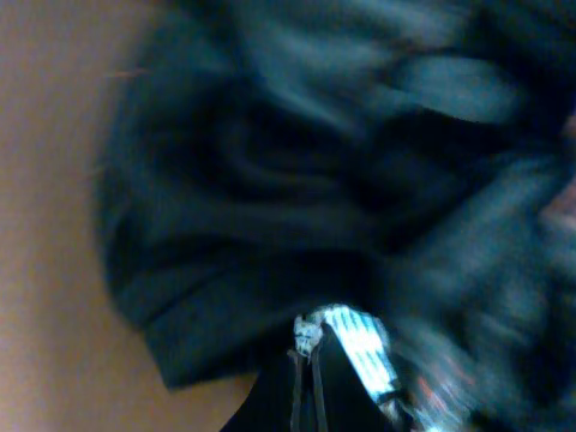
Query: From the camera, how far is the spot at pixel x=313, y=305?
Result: 9.7 centimeters
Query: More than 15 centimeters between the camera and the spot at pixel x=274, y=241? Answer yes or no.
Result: No
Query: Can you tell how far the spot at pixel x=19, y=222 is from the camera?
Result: 9.2 centimeters
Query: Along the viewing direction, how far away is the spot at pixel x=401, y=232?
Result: 9.7 centimeters
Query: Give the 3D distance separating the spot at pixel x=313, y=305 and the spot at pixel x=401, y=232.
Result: 2.9 centimeters
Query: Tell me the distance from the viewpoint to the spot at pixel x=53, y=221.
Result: 9.2 centimeters
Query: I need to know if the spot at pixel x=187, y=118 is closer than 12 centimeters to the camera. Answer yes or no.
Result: Yes
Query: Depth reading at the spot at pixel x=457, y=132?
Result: 9.9 centimeters
